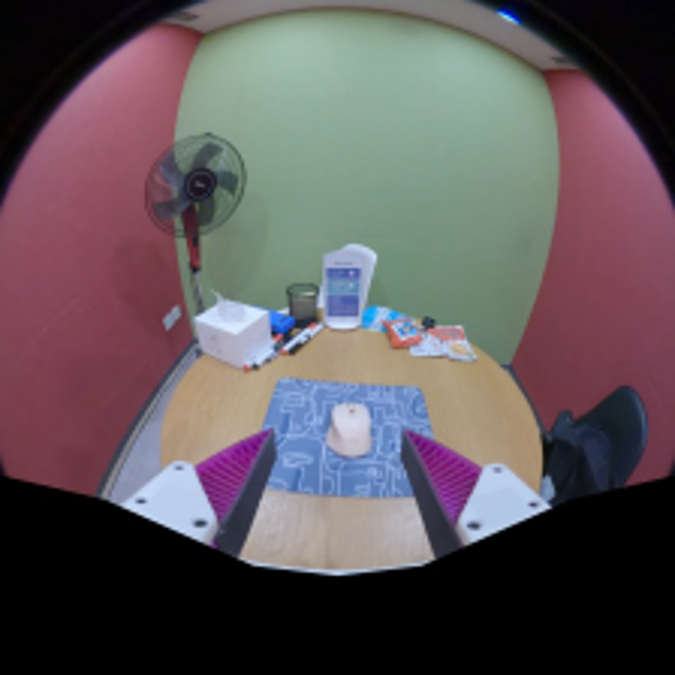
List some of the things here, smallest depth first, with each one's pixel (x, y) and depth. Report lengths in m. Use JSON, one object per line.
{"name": "white computer mouse", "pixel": [351, 423], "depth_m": 0.399}
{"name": "blue patterned placemat", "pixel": [296, 414], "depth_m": 0.458}
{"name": "white tissue box", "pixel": [233, 342], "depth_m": 0.520}
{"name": "white electronic device", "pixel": [348, 269], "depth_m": 0.652}
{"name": "blue object", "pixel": [281, 323], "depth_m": 0.656}
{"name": "orange snack packet", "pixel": [405, 332], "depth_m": 0.675}
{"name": "black mesh pen holder", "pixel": [302, 299], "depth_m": 0.683}
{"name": "black pedestal fan", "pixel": [200, 182], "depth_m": 0.761}
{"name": "blue object", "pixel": [375, 317], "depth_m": 0.781}

